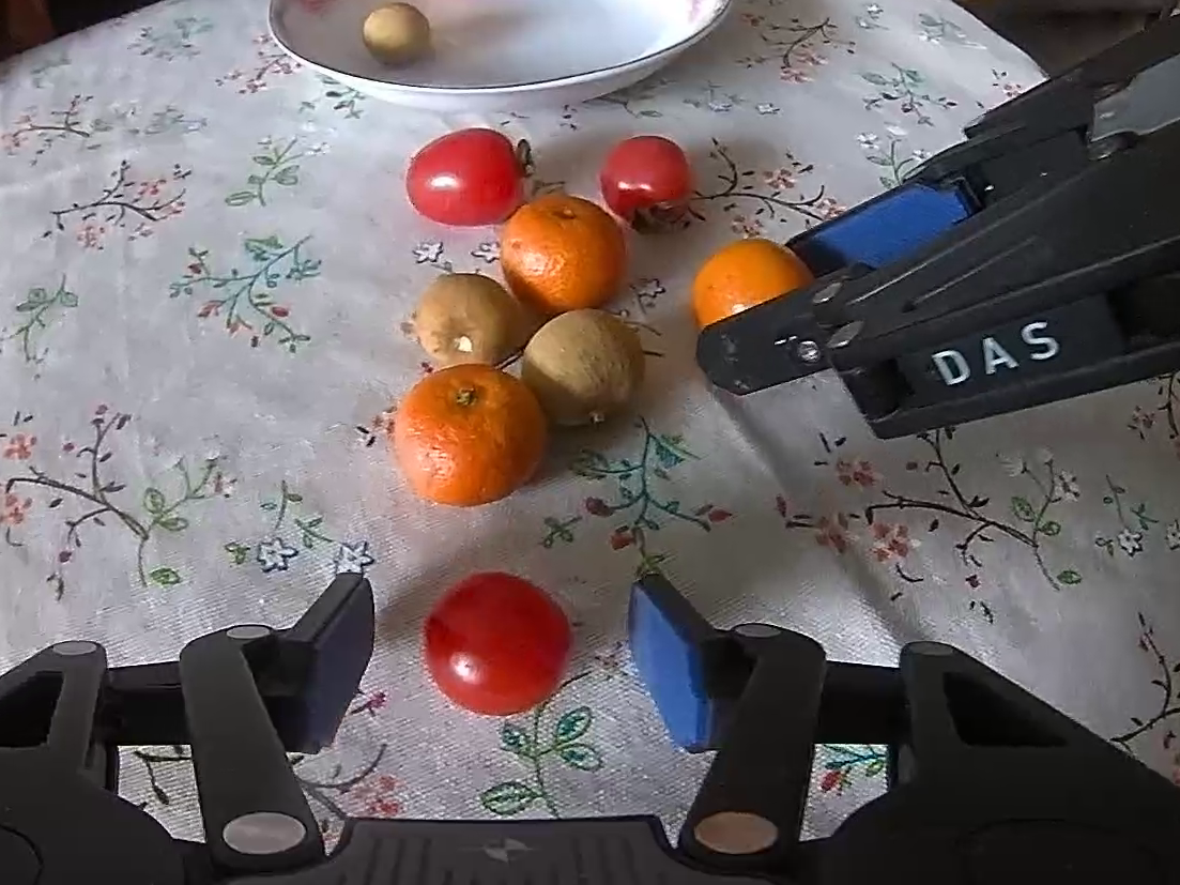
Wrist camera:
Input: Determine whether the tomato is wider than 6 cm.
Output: No
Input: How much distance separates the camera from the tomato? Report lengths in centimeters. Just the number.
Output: 13.9
